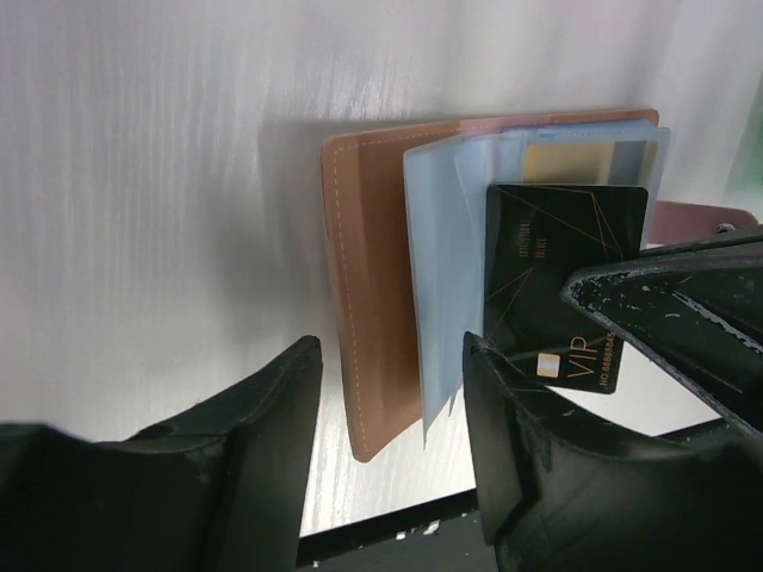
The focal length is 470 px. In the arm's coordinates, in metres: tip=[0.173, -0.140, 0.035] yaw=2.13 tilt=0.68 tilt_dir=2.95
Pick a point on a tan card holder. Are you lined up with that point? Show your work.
Tan card holder: at (361, 163)
Where the gripper would land if lowered straight down: (374, 331)
Error right in the image ≈ -0.001 m
Error up in the image ≈ 0.056 m
Image right, in the arm's axes = (cos(yaw), sin(yaw)) = (cos(2.13), sin(2.13)) = (-0.531, 0.848)
Image up, in the arm's axes = (-sin(yaw), cos(yaw)) = (-0.848, -0.531)
Move = error right · image right + error up · image up = -0.001 · (-0.531, 0.848) + 0.056 · (-0.848, -0.531) = (-0.047, -0.031) m
New position = tip + move = (0.173, -0.140) + (-0.047, -0.031) = (0.126, -0.171) m
Distance to move = √((-0.047)² + (-0.031)²) = 0.056 m
Lined up (within 0.02 m)? 0.056 ≥ 0.02, so no
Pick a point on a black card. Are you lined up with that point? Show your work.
Black card: at (546, 231)
Where the gripper would land if lowered straight down: (374, 331)
Error right in the image ≈ 0.066 m
Error up in the image ≈ 0.028 m
Image right, in the arm's axes = (cos(yaw), sin(yaw)) = (cos(2.13), sin(2.13)) = (-0.531, 0.848)
Image up, in the arm's axes = (-sin(yaw), cos(yaw)) = (-0.848, -0.531)
Move = error right · image right + error up · image up = 0.066 · (-0.531, 0.848) + 0.028 · (-0.848, -0.531) = (-0.059, 0.041) m
New position = tip + move = (0.173, -0.140) + (-0.059, 0.041) = (0.114, -0.099) m
Distance to move = √((-0.059)² + 0.041²) = 0.072 m
Lined up (within 0.02 m)? 0.072 ≥ 0.02, so no
